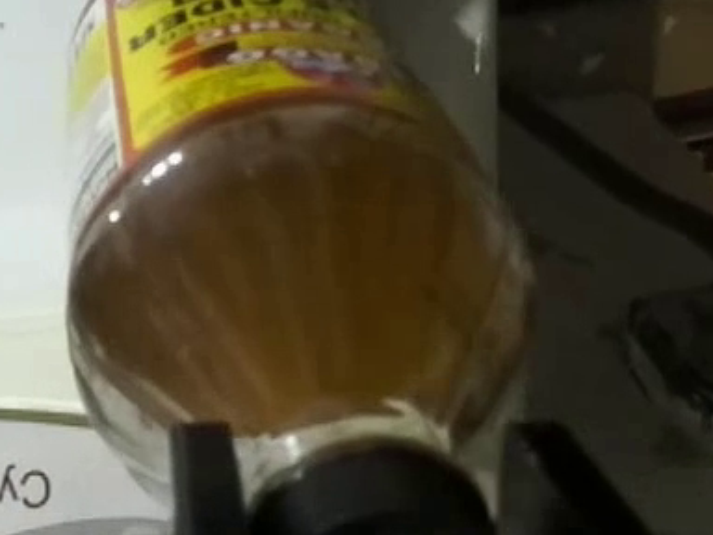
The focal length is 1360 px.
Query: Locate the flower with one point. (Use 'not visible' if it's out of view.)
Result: not visible
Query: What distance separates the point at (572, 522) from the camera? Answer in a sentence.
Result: The range from the camera to the point at (572, 522) is 15.1 cm.
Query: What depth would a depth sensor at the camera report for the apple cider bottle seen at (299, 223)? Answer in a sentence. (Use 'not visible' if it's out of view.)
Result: The apple cider bottle seen at (299, 223) sits 18.7 cm from the camera.
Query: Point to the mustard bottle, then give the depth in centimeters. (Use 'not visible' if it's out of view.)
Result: not visible
